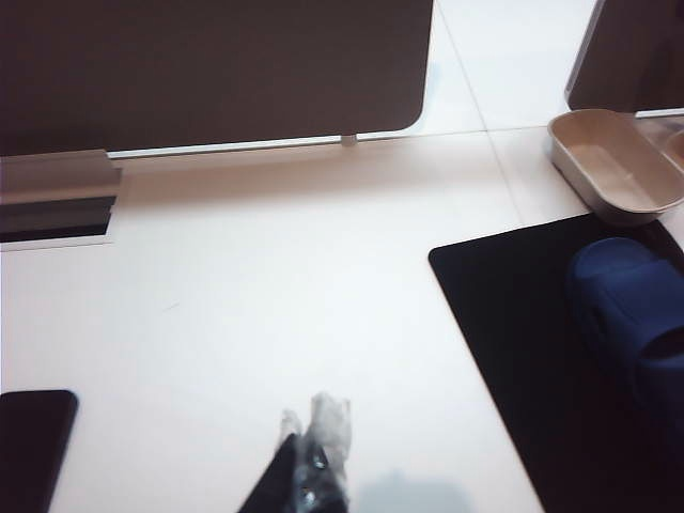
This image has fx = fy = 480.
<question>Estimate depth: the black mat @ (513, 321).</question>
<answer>The black mat @ (513, 321) sits about 20.5 inches away.</answer>
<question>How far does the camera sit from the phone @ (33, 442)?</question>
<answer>17.6 inches from the camera.</answer>
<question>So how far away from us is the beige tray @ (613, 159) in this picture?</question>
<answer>Looks like 26.1 inches.</answer>
